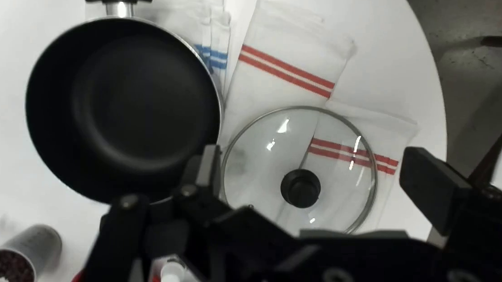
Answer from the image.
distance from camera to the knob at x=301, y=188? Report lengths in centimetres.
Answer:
47.4
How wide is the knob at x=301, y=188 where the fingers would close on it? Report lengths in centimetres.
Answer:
6.0
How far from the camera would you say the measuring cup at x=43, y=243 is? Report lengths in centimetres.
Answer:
52.1
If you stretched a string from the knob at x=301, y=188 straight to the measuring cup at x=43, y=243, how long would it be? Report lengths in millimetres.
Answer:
411
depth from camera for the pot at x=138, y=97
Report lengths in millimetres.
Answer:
498
